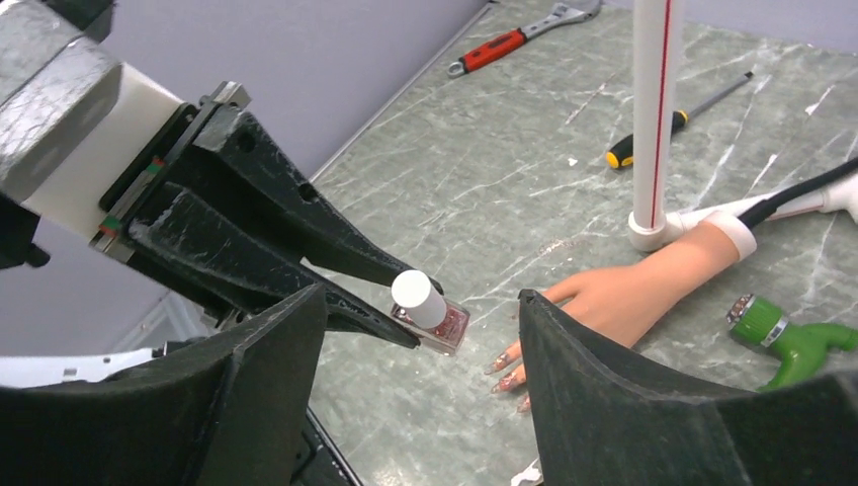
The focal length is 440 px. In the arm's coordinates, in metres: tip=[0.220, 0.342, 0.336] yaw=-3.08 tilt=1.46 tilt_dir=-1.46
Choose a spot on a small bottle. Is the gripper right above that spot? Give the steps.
Small bottle: pixel (433, 316)
Spot straight below the gripper: (565, 441)
Error right in the image: about -0.010 m
Error up in the image: about 0.008 m
Image right, in the arm's axes = (cos(yaw), sin(yaw)) = (cos(-3.08), sin(-3.08)) = (-0.998, -0.062)
Image up, in the arm's axes = (-sin(yaw), cos(yaw)) = (0.062, -0.998)
Move = error right * image right + error up * image up = -0.010 * (-0.998, -0.062) + 0.008 * (0.062, -0.998) = (0.010, -0.007) m
Target = tip + move = (0.220, 0.342) + (0.010, -0.007) = (0.230, 0.335) m
Length of the move = sqrt(0.010^2 + (-0.007)^2) = 0.012 m
Lined up (within 0.02 m)? 0.012 < 0.02, so yes
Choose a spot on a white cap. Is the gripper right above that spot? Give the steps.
White cap: pixel (415, 294)
Spot straight below the gripper: (565, 441)
Error right in the image: about -0.009 m
Error up in the image: about 0.010 m
Image right, in the arm's axes = (cos(yaw), sin(yaw)) = (cos(-3.08), sin(-3.08)) = (-0.998, -0.062)
Image up, in the arm's axes = (-sin(yaw), cos(yaw)) = (0.062, -0.998)
Move = error right * image right + error up * image up = -0.009 * (-0.998, -0.062) + 0.010 * (0.062, -0.998) = (0.010, -0.009) m
Target = tip + move = (0.220, 0.342) + (0.010, -0.009) = (0.230, 0.333) m
Length of the move = sqrt(0.010^2 + (-0.009)^2) = 0.013 m
Lined up (within 0.02 m)? 0.013 < 0.02, so yes
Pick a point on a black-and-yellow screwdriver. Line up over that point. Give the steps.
Black-and-yellow screwdriver: pixel (620, 154)
Spot straight below the gripper: (565, 441)
Error right in the image: about 0.111 m
Error up in the image: about 0.291 m
Image right, in the arm's axes = (cos(yaw), sin(yaw)) = (cos(-3.08), sin(-3.08)) = (-0.998, -0.062)
Image up, in the arm's axes = (-sin(yaw), cos(yaw)) = (0.062, -0.998)
Move = error right * image right + error up * image up = 0.111 * (-0.998, -0.062) + 0.291 * (0.062, -0.998) = (-0.093, -0.297) m
Target = tip + move = (0.220, 0.342) + (-0.093, -0.297) = (0.127, 0.045) m
Length of the move = sqrt((-0.093)^2 + (-0.297)^2) = 0.311 m
Lined up before moving (within 0.02 m)? 0.311 >= 0.02, so no
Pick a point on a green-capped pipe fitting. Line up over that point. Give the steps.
Green-capped pipe fitting: pixel (799, 343)
Spot straight below the gripper: (565, 441)
Error right in the image: about 0.200 m
Error up in the image: about 0.059 m
Image right, in the arm's axes = (cos(yaw), sin(yaw)) = (cos(-3.08), sin(-3.08)) = (-0.998, -0.062)
Image up, in the arm's axes = (-sin(yaw), cos(yaw)) = (0.062, -0.998)
Move = error right * image right + error up * image up = 0.200 * (-0.998, -0.062) + 0.059 * (0.062, -0.998) = (-0.196, -0.071) m
Target = tip + move = (0.220, 0.342) + (-0.196, -0.071) = (0.024, 0.271) m
Length of the move = sqrt((-0.196)^2 + (-0.071)^2) = 0.208 m
Lined up before moving (within 0.02 m)? 0.208 >= 0.02, so no
